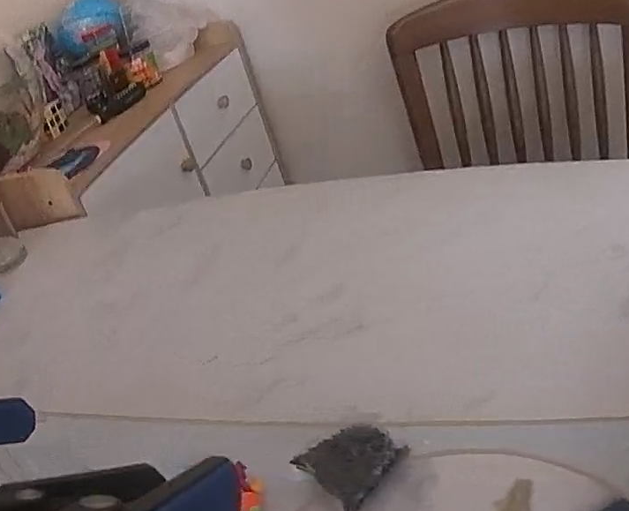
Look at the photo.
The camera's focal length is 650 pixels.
1. Which has the larger depth value, the spot at pixel [606, 6] or the spot at pixel [322, 38]?
the spot at pixel [322, 38]
2. Which has the larger depth value, the spot at pixel [263, 136] or the spot at pixel [438, 411]?
the spot at pixel [263, 136]
3. Which has the larger depth value, the spot at pixel [514, 283] or the spot at pixel [221, 117]?
the spot at pixel [221, 117]
4. What distance separates the spot at pixel [296, 134] from the camera? (Unit: m) A rough figure will do.
1.4 m
5. The spot at pixel [322, 38] to the spot at pixel [438, 411], how far? (Unit: m) A rough figure will do.
1.0 m
